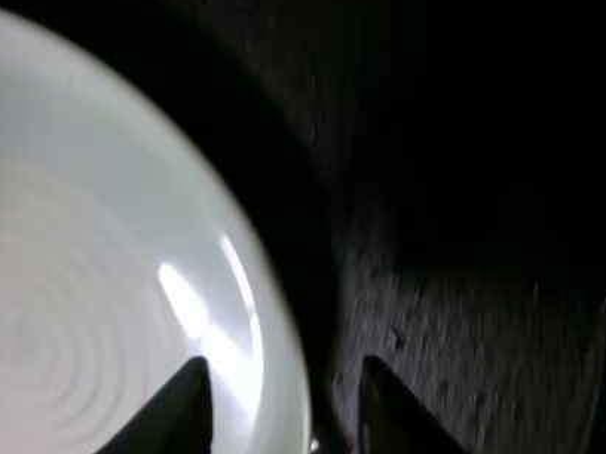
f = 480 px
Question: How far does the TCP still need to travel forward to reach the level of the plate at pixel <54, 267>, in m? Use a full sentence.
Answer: Ignoring sideways offset, the plate at pixel <54, 267> is ahead of the fingertips along the approach axis by 0.041 metres.

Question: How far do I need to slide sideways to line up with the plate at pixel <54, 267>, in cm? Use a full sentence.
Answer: The left/right gap between the gripper fingers and the plate at pixel <54, 267> measures 6.1 centimetres to the left.

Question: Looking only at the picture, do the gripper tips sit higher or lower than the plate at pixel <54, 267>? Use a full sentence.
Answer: In the picture, the gripper tips appear lower than the plate at pixel <54, 267>.

